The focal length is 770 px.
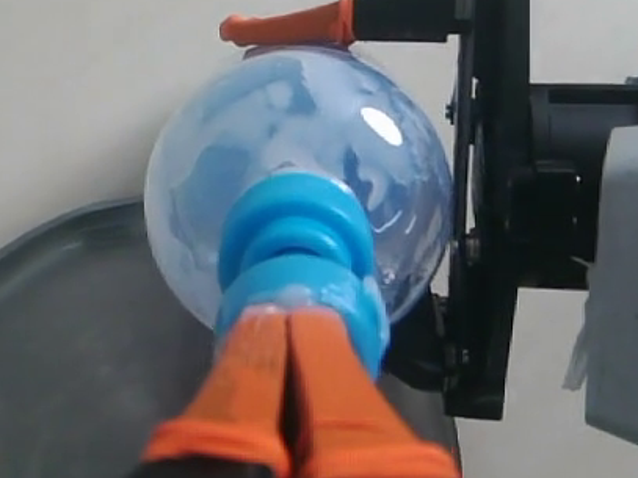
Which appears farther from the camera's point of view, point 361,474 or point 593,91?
point 593,91

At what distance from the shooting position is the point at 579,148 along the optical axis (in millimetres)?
207

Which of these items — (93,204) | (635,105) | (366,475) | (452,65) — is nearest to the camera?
(366,475)

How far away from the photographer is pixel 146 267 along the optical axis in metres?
0.367

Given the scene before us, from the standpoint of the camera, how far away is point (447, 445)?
37.9 cm

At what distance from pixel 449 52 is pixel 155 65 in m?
0.151

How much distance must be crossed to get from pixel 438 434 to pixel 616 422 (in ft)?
0.616

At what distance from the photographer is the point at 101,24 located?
1.226 ft

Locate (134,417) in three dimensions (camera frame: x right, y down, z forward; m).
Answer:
(-0.086, 0.082, 0.364)

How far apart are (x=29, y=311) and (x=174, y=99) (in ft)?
0.398

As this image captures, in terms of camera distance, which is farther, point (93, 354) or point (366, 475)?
point (93, 354)

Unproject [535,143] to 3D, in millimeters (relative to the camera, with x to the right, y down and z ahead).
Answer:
(58, -26, 208)

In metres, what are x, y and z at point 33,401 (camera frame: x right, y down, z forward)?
(-0.130, 0.074, 0.357)

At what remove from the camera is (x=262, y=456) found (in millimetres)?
80

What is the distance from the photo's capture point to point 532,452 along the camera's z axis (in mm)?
392

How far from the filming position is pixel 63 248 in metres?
0.356

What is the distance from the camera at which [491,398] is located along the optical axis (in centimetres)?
24.3

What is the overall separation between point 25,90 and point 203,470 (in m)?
0.333

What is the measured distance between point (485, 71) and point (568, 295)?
0.217 m

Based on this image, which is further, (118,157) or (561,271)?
(118,157)

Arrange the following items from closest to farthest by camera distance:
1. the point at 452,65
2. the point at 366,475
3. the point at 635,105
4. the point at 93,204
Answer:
1. the point at 366,475
2. the point at 635,105
3. the point at 93,204
4. the point at 452,65

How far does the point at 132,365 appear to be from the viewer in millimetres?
364

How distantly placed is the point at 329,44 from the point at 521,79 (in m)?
0.053
